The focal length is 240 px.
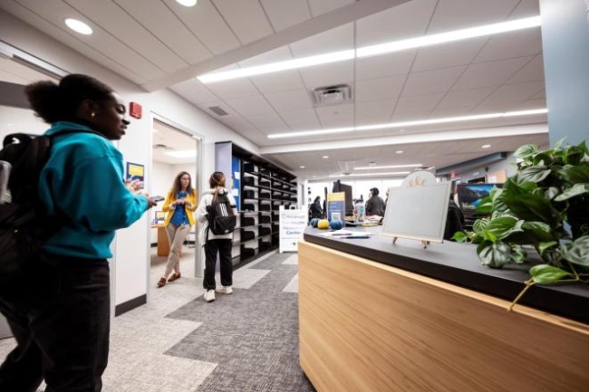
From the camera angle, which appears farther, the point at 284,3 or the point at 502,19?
the point at 502,19

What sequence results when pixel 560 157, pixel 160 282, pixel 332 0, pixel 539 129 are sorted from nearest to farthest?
pixel 560 157 → pixel 332 0 → pixel 160 282 → pixel 539 129

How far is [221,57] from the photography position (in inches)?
94.8

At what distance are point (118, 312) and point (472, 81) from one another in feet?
17.8

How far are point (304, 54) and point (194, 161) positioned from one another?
6795 mm

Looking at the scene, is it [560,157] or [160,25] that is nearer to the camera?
[560,157]

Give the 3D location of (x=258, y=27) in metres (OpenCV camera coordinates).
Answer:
(-0.30, -1.44, 2.01)

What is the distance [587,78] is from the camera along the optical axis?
3.98ft

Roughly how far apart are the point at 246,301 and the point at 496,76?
453 centimetres

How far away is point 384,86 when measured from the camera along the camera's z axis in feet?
11.6

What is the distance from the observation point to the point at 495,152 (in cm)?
741

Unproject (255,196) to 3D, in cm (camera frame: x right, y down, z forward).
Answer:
(-95, 2, 571)

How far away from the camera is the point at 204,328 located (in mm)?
2176

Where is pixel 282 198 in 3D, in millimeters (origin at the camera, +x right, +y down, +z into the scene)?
(-415, 92, 8023)

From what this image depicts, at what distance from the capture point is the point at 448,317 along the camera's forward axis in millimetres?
608

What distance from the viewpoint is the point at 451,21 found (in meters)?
2.29

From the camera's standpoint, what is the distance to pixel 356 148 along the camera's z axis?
649cm

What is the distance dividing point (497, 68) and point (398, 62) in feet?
4.63

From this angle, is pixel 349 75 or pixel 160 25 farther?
pixel 349 75

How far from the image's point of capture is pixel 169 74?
265 centimetres

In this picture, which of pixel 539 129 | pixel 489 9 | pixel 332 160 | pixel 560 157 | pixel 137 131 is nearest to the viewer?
pixel 560 157

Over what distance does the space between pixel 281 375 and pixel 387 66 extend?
343cm

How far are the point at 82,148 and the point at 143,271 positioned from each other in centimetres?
250
